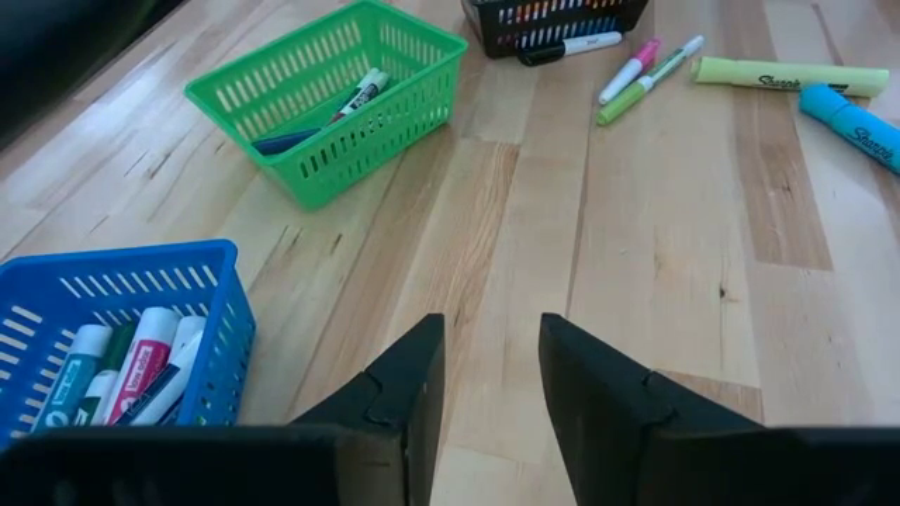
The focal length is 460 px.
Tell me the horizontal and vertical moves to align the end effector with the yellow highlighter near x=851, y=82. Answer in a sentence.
Adjust 10.2 inches to the right and 2.5 inches up.
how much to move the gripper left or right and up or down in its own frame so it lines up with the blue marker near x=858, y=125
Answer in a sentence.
The alignment correction needed for the blue marker near x=858, y=125 in the gripper frame is 9.4 inches to the right and 1.5 inches up.
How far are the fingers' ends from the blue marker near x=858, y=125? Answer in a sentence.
Distance is 12.2 inches.
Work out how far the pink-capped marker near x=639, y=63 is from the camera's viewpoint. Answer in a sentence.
That's 13.3 inches.
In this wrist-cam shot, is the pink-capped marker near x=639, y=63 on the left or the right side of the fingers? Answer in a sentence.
That's right.
